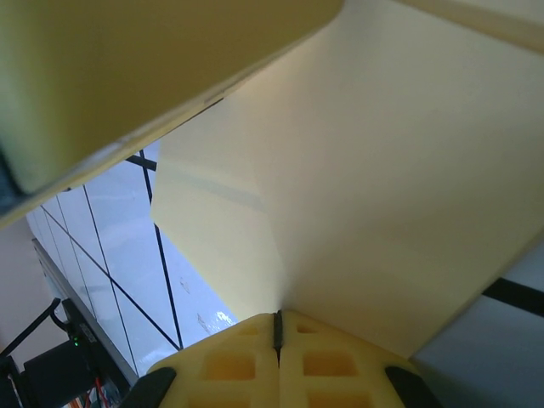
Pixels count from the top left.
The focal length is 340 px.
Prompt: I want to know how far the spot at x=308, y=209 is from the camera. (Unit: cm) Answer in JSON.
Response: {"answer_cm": 7.4}

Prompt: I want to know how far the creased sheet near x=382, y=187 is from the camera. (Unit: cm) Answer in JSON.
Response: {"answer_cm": 5.9}

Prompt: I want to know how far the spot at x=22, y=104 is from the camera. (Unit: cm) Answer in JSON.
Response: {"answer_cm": 2.3}

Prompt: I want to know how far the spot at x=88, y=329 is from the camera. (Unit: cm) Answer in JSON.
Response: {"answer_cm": 38.5}

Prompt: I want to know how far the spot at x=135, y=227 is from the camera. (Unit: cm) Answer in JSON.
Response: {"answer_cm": 16.3}

